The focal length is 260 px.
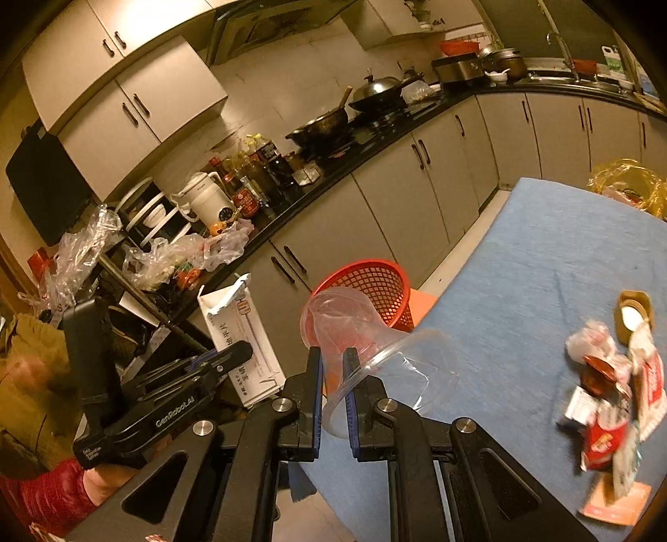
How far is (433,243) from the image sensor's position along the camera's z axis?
4.119 ft

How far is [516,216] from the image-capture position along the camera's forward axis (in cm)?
36.6

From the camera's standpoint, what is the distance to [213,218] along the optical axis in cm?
92.0

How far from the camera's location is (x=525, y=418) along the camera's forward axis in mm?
183

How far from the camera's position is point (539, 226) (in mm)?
323

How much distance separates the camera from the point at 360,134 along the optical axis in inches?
41.58

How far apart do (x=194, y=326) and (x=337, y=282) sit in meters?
0.563

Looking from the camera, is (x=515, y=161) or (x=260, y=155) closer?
(x=260, y=155)

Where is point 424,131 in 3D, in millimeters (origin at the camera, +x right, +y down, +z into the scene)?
(444, -728, 970)

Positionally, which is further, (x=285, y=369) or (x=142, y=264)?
(x=285, y=369)

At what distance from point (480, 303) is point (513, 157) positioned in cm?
159.2

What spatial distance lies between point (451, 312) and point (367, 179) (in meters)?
0.746

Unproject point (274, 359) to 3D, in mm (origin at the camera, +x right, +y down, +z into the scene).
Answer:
(-52, 69, 235)

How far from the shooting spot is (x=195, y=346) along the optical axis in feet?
2.689

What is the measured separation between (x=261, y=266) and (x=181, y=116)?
2.213 ft

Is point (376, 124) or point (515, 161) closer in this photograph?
point (376, 124)

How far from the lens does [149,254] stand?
0.717 meters

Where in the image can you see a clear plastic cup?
(378, 358)
